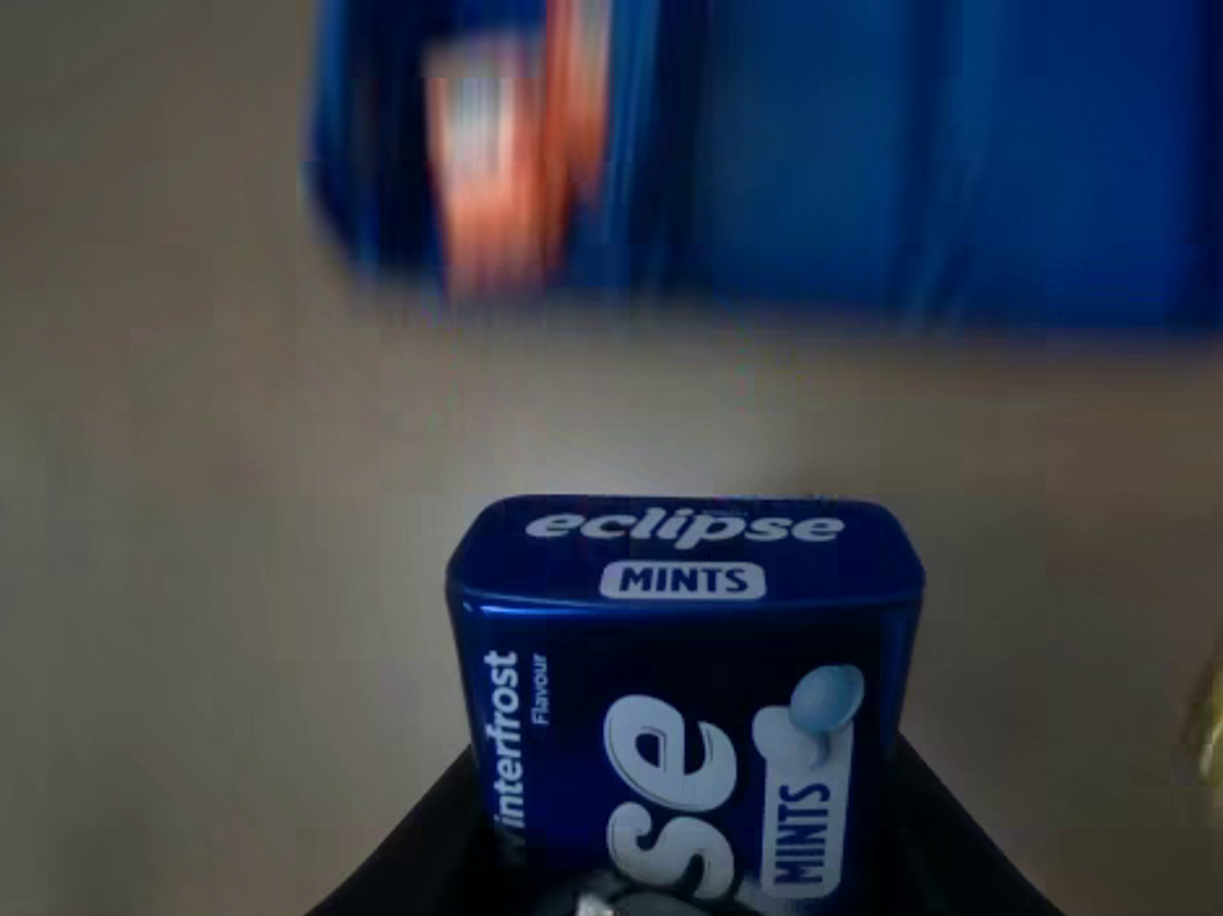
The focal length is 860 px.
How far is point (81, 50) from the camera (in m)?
0.364
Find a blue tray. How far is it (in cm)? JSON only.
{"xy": [1044, 162], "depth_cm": 31.9}
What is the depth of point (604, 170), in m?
0.305
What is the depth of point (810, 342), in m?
0.322
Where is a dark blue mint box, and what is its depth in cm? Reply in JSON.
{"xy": [688, 628], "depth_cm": 6.3}
